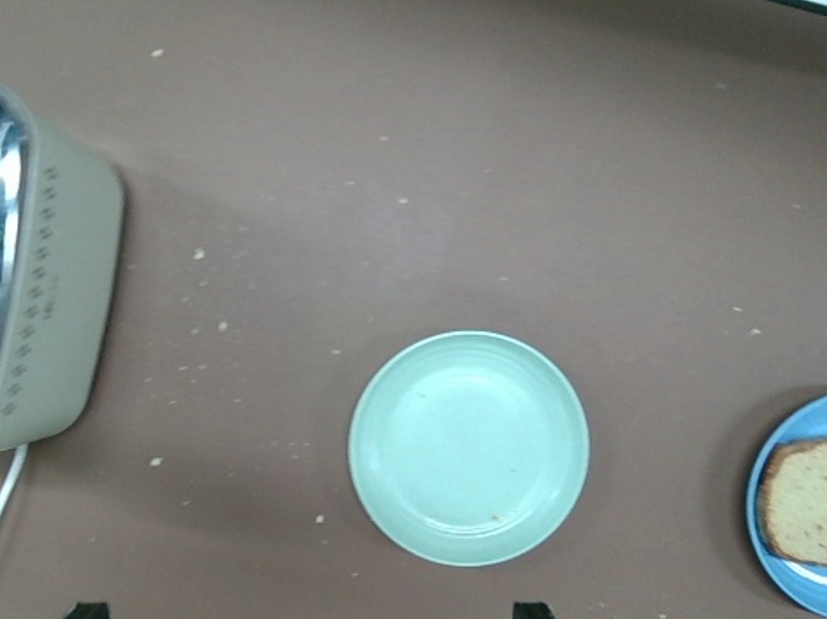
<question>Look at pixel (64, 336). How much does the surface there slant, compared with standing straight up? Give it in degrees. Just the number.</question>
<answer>0</answer>
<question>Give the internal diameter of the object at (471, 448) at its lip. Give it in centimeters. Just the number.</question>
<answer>19</answer>
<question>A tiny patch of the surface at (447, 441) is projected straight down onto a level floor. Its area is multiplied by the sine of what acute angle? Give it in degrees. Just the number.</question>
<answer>89</answer>
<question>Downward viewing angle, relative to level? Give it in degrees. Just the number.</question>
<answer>85</answer>
